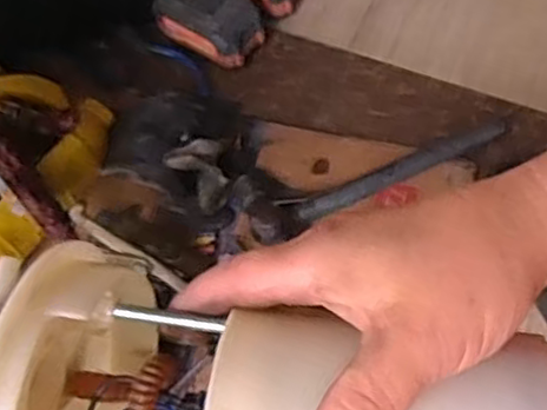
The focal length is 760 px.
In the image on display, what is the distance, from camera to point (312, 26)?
1.04m

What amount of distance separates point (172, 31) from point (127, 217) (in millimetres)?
265

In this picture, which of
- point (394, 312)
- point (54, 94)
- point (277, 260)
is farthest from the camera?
point (54, 94)

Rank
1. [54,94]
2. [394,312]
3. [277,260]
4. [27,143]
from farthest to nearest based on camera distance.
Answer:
[54,94]
[27,143]
[277,260]
[394,312]

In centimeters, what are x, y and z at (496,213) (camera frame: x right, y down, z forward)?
(7.7, 0.3, 25.4)

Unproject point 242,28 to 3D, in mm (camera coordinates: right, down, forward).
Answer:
(-36, -220, 983)

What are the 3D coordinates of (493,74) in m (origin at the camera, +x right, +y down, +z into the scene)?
(0.291, -0.173, 0.989)

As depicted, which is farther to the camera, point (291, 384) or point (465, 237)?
point (291, 384)

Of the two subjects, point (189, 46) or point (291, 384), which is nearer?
point (291, 384)

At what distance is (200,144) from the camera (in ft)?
2.90

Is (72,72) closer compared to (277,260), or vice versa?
(277,260)

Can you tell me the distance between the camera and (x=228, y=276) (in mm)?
289

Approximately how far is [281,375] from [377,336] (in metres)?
0.05

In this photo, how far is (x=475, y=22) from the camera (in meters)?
1.04

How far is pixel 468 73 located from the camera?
0.99 metres

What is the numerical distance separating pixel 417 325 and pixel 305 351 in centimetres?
6.2

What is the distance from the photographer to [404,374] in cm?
24.0

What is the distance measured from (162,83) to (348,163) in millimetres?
279

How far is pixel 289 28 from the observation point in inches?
41.10

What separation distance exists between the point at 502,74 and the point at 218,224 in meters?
0.42

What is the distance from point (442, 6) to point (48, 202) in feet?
1.91

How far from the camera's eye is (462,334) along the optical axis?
0.24 metres

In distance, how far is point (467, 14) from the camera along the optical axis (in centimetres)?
105.0
